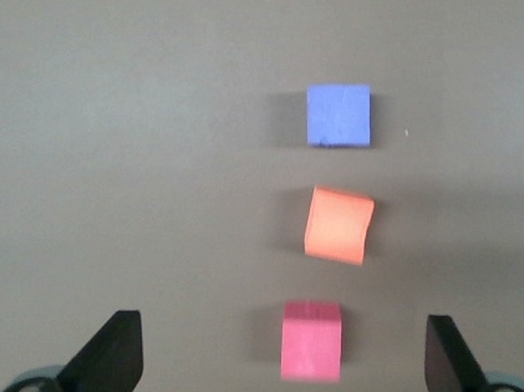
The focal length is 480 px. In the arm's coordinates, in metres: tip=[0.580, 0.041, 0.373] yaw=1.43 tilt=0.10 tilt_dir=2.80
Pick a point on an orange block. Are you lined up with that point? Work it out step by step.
Orange block: pixel (339, 224)
Spot straight below the gripper: (300, 219)
Offset right in the image ≈ 0.041 m
Offset up in the image ≈ -0.001 m
Image right, in the arm's axes = (cos(yaw), sin(yaw)) = (cos(1.43), sin(1.43)) = (0.140, 0.990)
Image up, in the arm's axes = (-sin(yaw), cos(yaw)) = (-0.990, 0.140)
Move = offset right × image right + offset up × image up = 0.041 × (0.140, 0.990) + (-0.001) × (-0.990, 0.140) = (0.007, 0.040) m
Target = tip + move = (0.580, 0.041) + (0.007, 0.040) = (0.587, 0.081) m
Distance to move = √(0.007² + 0.040²) = 0.041 m
Lined up (within 0.02 m)? 0.041 ≥ 0.02, so no
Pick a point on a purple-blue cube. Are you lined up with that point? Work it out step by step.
Purple-blue cube: pixel (339, 113)
Spot straight below the gripper: (300, 219)
Offset right in the image ≈ 0.041 m
Offset up in the image ≈ 0.110 m
Image right, in the arm's axes = (cos(yaw), sin(yaw)) = (cos(1.43), sin(1.43)) = (0.140, 0.990)
Image up, in the arm's axes = (-sin(yaw), cos(yaw)) = (-0.990, 0.140)
Move = offset right × image right + offset up × image up = 0.041 × (0.140, 0.990) + 0.110 × (-0.990, 0.140) = (-0.103, 0.056) m
Target = tip + move = (0.580, 0.041) + (-0.103, 0.056) = (0.477, 0.097) m
Distance to move = √((-0.103)² + 0.056²) = 0.117 m
Lined up (within 0.02 m)? 0.117 ≥ 0.02, so no
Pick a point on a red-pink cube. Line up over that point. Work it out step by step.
Red-pink cube: pixel (311, 341)
Spot straight below the gripper: (300, 219)
Offset right in the image ≈ 0.010 m
Offset up in the image ≈ -0.119 m
Image right, in the arm's axes = (cos(yaw), sin(yaw)) = (cos(1.43), sin(1.43)) = (0.140, 0.990)
Image up, in the arm's axes = (-sin(yaw), cos(yaw)) = (-0.990, 0.140)
Move = offset right × image right + offset up × image up = 0.010 × (0.140, 0.990) + (-0.119) × (-0.990, 0.140) = (0.119, -0.007) m
Target = tip + move = (0.580, 0.041) + (0.119, -0.007) = (0.699, 0.034) m
Distance to move = √(0.119² + (-0.007)²) = 0.119 m
Already lined up (within 0.02 m)? 0.119 ≥ 0.02, so no
